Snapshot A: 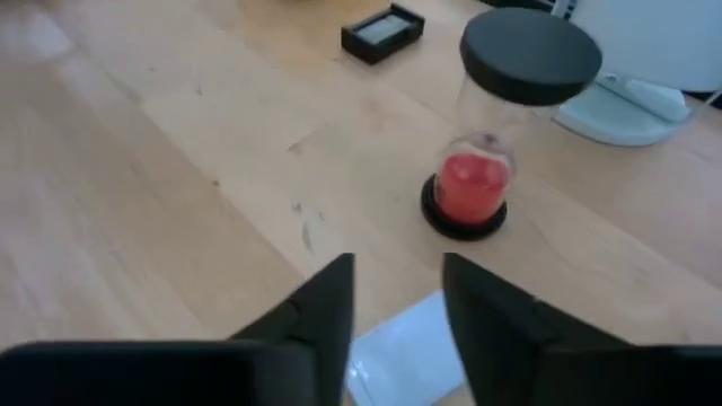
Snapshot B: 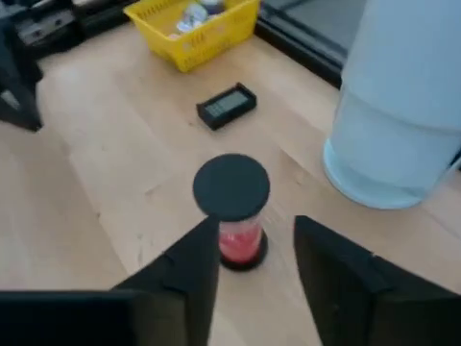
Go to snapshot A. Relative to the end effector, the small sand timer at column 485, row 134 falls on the right.
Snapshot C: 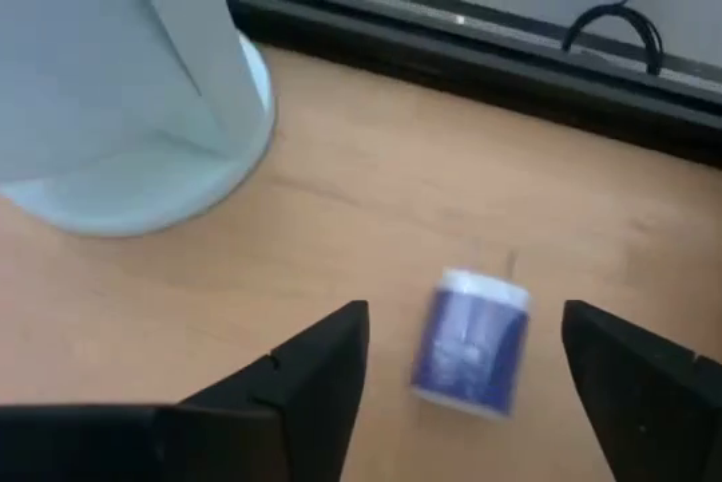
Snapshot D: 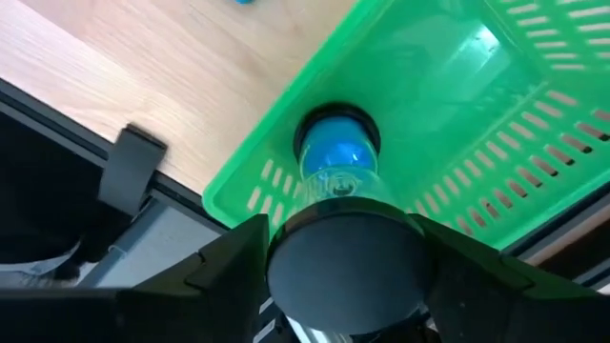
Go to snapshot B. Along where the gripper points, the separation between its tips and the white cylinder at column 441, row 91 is nine centimetres.
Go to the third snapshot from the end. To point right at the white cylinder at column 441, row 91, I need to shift eleven centimetres right and four centimetres up.
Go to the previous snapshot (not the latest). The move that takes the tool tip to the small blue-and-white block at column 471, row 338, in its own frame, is zero centimetres right, one centimetre down and one centimetre forward.
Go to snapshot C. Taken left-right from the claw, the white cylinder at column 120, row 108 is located nine centimetres left.
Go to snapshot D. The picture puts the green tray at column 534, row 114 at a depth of sixteen centimetres.
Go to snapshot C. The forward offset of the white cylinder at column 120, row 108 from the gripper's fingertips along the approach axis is two centimetres.
